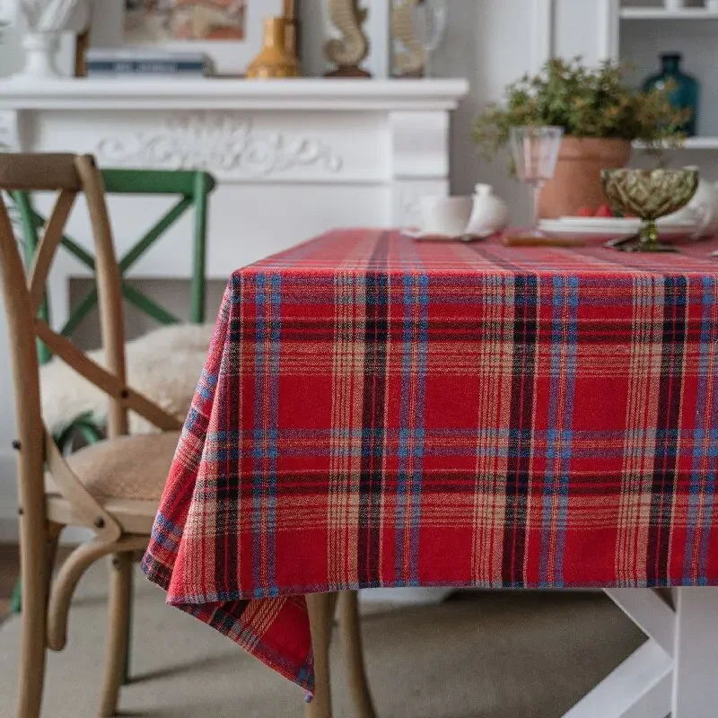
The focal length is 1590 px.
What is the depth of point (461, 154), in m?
3.948
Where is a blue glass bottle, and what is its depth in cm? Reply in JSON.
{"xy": [681, 90], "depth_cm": 387.9}
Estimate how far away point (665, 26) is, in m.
4.013
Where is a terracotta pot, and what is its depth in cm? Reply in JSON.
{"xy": [581, 175], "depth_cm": 307.7}
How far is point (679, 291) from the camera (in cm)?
191.2
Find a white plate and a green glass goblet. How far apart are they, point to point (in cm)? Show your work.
White plate: at (613, 226), depth ≈ 270.3 cm
Green glass goblet: at (649, 200), depth ≈ 246.8 cm
Gap across the image ≈ 2.8 cm
Depth gap = 270.3 - 246.8 = 23.5 cm
Distance = sqrt(gap across the image^2 + depth gap^2) = sqrt(2.8^2 + 23.5^2) = 23.7 cm
